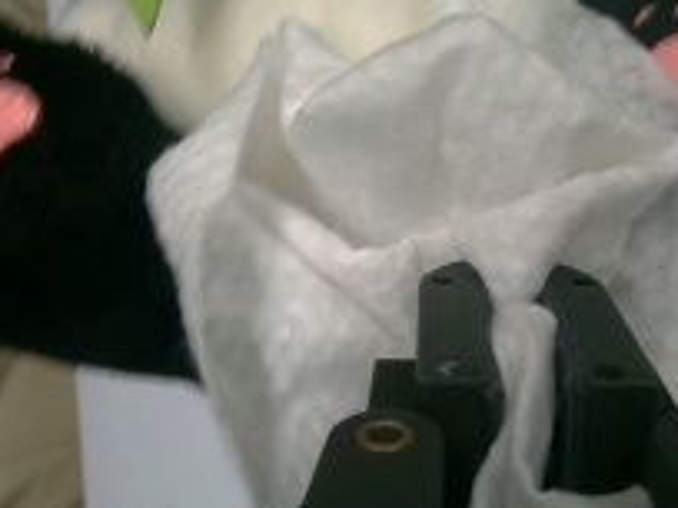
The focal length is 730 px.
(1) How far off is the crumpled white wipe @ (460, 184) from whoever took this picture?
(a) 45 cm (b) 11 cm (c) 22 cm
Solution: (b) 11 cm
(2) What's the depth to pixel (357, 114)?
(a) 11 cm (b) 7 cm
Solution: (a) 11 cm
(3) Pixel (427, 390) is how far from the camera?
(a) 11 cm (b) 8 cm
Solution: (b) 8 cm
